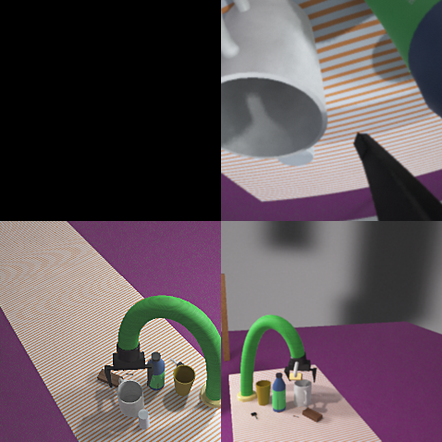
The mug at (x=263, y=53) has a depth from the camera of 4.5 inches.
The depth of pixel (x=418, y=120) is 13.0 inches.
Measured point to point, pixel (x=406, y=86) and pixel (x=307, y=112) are 6.0 inches apart.
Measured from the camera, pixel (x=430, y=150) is 16.1 inches away.
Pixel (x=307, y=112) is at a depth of 6.8 inches.
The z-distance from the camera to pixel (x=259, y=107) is 7.5 inches.
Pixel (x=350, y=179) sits 18.1 inches from the camera.
